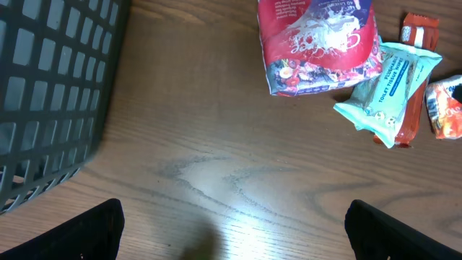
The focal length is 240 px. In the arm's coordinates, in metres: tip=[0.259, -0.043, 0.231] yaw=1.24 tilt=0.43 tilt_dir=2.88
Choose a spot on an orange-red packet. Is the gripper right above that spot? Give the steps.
Orange-red packet: at (419, 31)
Where the gripper would land: (237, 148)
Gap right in the image ≈ 0.233 m
Gap up in the image ≈ 0.157 m
Image right, in the arm's axes = (cos(yaw), sin(yaw)) = (cos(1.24), sin(1.24)) = (0.325, 0.946)
Image up, in the arm's axes = (-sin(yaw), cos(yaw)) = (-0.946, 0.325)
Move = gap right × image right + gap up × image up = 0.233 × (0.325, 0.946) + 0.157 × (-0.946, 0.325) = (-0.073, 0.271) m
New position = tip + move = (0.259, -0.043) + (-0.073, 0.271) = (0.186, 0.228) m
Distance to move = √((-0.073)² + 0.271²) = 0.281 m
Lined up (within 0.02 m)? 0.281 ≥ 0.02, so no
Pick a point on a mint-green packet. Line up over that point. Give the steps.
Mint-green packet: at (374, 107)
Where the gripper would land: (237, 148)
Gap right in the image ≈ 0.165 m
Gap up in the image ≈ 0.057 m
Image right, in the arm's axes = (cos(yaw), sin(yaw)) = (cos(1.24), sin(1.24)) = (0.325, 0.946)
Image up, in the arm's axes = (-sin(yaw), cos(yaw)) = (-0.946, 0.325)
Move = gap right × image right + gap up × image up = 0.165 × (0.325, 0.946) + 0.057 × (-0.946, 0.325) = (0.000, 0.175) m
New position = tip + move = (0.259, -0.043) + (0.000, 0.175) = (0.259, 0.132) m
Distance to move = √(0.000² + 0.175²) = 0.175 m
Lined up before the move (within 0.02 m)? 0.175 ≥ 0.02, so no
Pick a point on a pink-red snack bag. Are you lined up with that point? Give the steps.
Pink-red snack bag: at (320, 36)
Where the gripper would land: (237, 148)
Gap right in the image ≈ 0.092 m
Gap up in the image ≈ 0.135 m
Image right, in the arm's axes = (cos(yaw), sin(yaw)) = (cos(1.24), sin(1.24)) = (0.325, 0.946)
Image up, in the arm's axes = (-sin(yaw), cos(yaw)) = (-0.946, 0.325)
Move = gap right × image right + gap up × image up = 0.092 × (0.325, 0.946) + 0.135 × (-0.946, 0.325) = (-0.098, 0.131) m
New position = tip + move = (0.259, -0.043) + (-0.098, 0.131) = (0.161, 0.088) m
Distance to move = √((-0.098)² + 0.131²) = 0.164 m
Lined up (within 0.02 m)? 0.164 ≥ 0.02, so no
